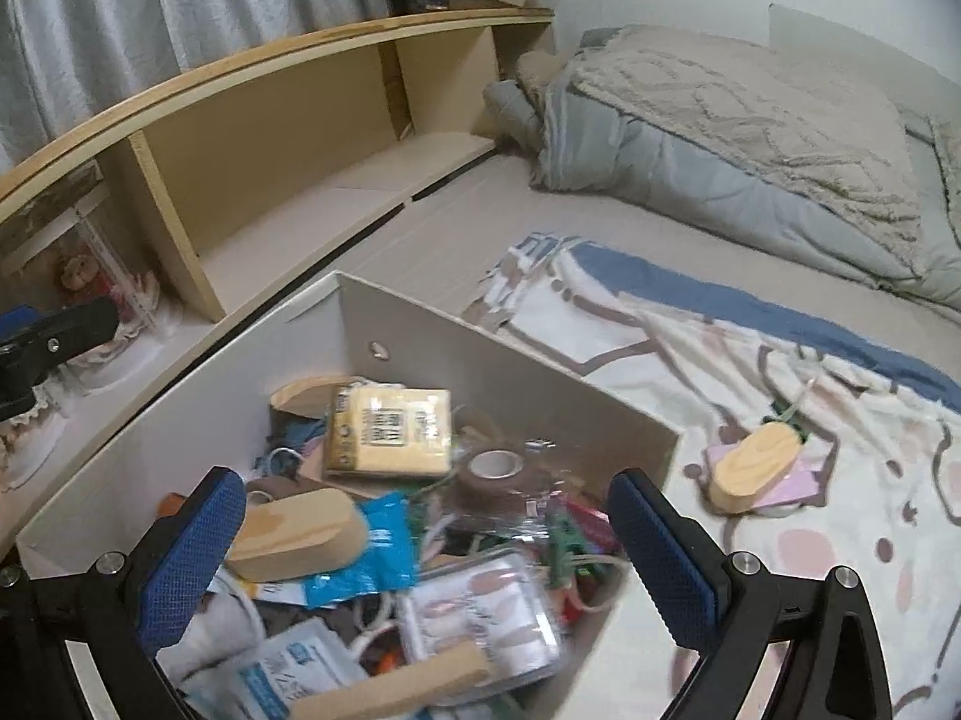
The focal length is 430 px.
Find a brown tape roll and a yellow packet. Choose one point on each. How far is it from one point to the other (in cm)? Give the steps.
Brown tape roll: pixel (495, 468), depth ≈ 23.3 cm
Yellow packet: pixel (387, 433), depth ≈ 24.8 cm
Offset in the image plane ≈ 6.4 cm
Depth offset = 24.8 - 23.3 = 1.5 cm
Total distance = sqrt(offset in the image plane^2 + depth offset^2) = sqrt(6.4^2 + 1.5^2) = 6.6 cm
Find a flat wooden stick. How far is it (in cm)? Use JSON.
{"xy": [387, 690], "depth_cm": 14.4}
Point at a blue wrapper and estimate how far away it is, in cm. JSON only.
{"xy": [380, 548], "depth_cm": 20.5}
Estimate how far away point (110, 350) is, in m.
0.418
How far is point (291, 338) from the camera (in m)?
0.302
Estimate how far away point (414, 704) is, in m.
0.141
